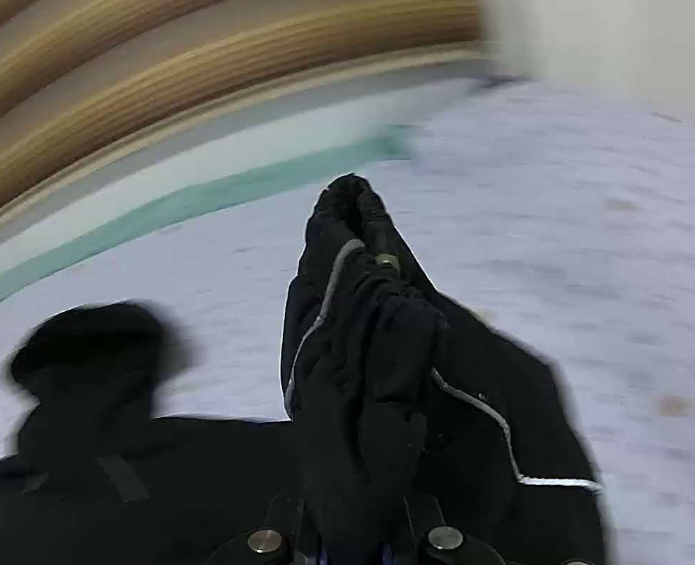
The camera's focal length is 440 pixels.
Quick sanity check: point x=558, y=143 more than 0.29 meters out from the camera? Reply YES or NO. YES.
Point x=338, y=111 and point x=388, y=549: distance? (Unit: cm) 88.3 centimeters
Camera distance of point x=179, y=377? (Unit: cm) Close to 56.4 centimeters.
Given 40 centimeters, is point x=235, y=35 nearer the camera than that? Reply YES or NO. NO.
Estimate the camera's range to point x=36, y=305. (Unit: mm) About 813 millimeters.
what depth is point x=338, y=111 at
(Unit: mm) Approximately 855 millimeters.
